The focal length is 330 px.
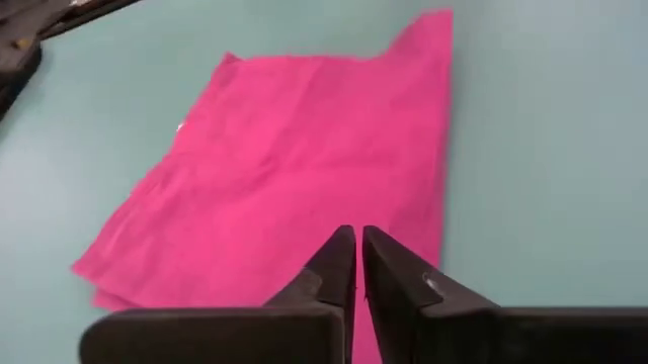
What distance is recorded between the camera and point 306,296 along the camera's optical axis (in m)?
0.061

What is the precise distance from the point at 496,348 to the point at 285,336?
0.078ft

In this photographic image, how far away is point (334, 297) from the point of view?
62mm

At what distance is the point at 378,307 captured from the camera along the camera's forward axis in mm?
83

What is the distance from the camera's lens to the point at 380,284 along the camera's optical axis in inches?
3.13

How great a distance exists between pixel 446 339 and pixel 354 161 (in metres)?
0.179

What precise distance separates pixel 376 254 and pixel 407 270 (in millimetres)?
12

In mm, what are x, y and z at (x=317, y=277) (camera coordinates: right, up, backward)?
(-2, -20, -70)

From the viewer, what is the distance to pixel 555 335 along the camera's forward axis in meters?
0.036

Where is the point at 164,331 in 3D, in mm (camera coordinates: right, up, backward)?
(-18, -16, -36)

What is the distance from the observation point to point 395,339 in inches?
2.75

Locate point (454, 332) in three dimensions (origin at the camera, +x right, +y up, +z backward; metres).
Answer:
(0.017, -0.020, -0.044)

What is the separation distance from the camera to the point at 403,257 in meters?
0.081

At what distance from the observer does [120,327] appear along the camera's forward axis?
3.6 centimetres

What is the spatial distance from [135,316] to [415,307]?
0.044 metres

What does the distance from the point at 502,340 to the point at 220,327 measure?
31 mm

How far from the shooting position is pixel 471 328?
0.040 metres

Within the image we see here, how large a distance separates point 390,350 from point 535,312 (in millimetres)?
46

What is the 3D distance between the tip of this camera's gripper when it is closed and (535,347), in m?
0.075
